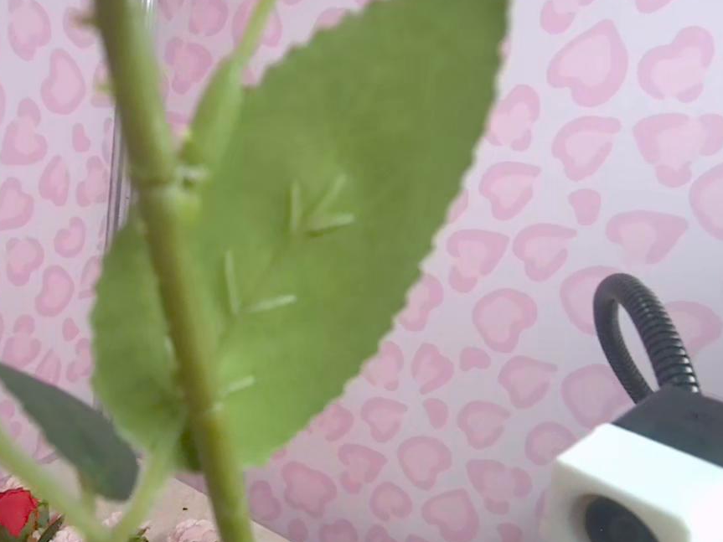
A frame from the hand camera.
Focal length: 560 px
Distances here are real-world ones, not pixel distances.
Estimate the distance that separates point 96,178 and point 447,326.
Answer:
53.3 centimetres
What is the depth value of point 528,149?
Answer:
68.3 centimetres
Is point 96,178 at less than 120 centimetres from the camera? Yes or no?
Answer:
Yes
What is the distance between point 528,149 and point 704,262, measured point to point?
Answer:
20.8 centimetres
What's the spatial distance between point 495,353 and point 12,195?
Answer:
63.3 centimetres
